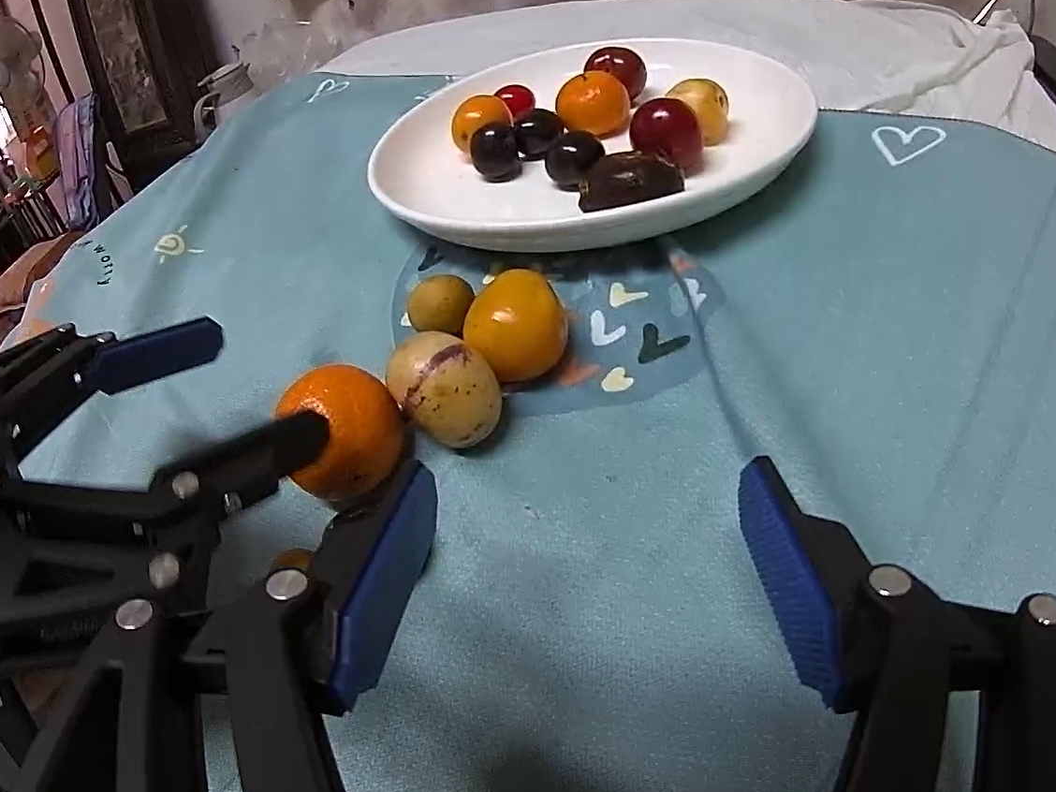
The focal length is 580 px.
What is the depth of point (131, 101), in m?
1.27
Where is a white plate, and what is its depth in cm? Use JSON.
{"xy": [419, 173], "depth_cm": 33.2}
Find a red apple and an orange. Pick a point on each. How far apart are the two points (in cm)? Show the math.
Red apple: at (664, 126), depth ≈ 27.2 cm
Orange: at (362, 452), depth ≈ 16.4 cm
Difference across the image ≈ 17.3 cm
Depth difference = 27.2 − 16.4 = 10.8 cm
Total distance = √(difference across the image² + depth difference²) = √(17.3² + 10.8²) = 20.4 cm
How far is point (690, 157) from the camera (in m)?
0.28
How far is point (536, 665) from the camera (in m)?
0.13
